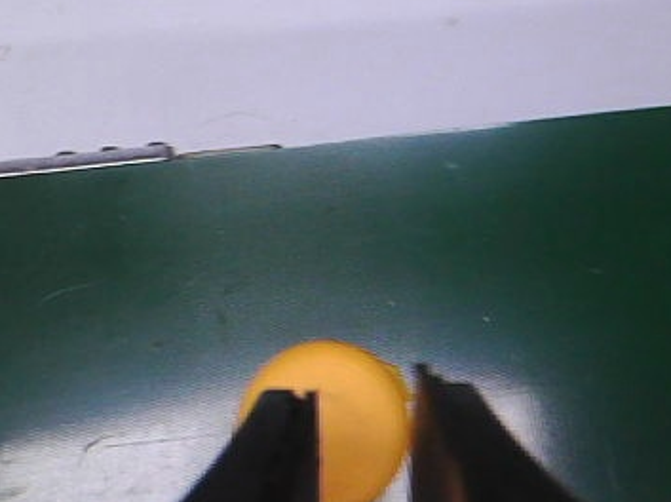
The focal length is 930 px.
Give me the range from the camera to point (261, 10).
37.9 centimeters
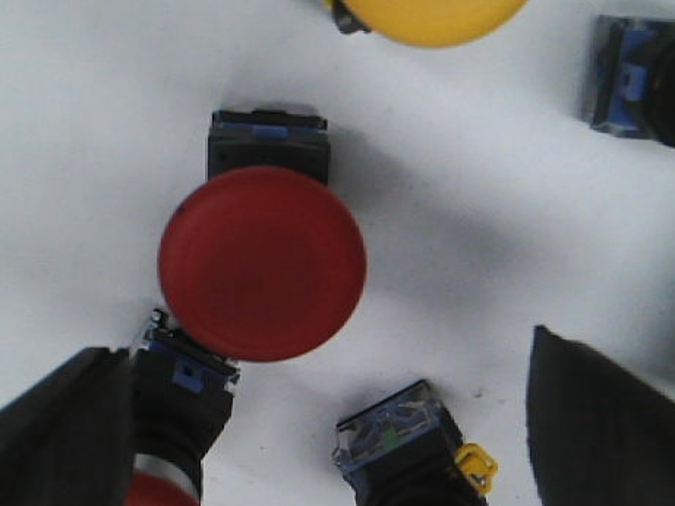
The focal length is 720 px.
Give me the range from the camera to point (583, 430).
10.5 centimeters
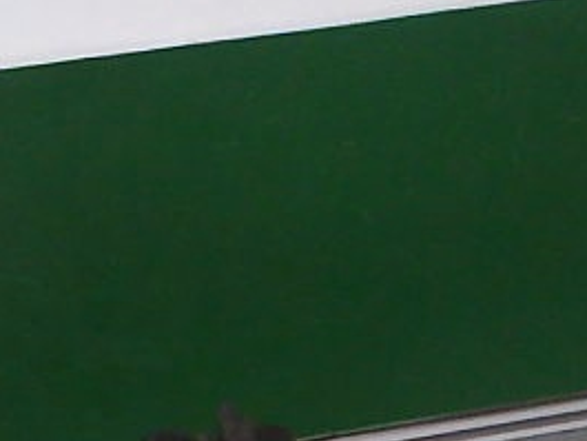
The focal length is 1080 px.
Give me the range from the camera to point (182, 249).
32.5 centimeters
